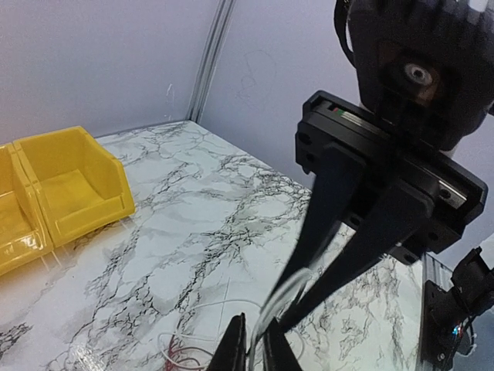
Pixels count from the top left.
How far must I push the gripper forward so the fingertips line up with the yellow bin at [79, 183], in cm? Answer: The yellow bin at [79, 183] is 26.4 cm ahead.
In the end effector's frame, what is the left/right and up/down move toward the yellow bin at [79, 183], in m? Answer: It's 0.276 m left and 0.050 m down in the gripper's frame.
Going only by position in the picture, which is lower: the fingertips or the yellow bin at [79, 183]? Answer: In the picture, the fingertips appear lower than the yellow bin at [79, 183].
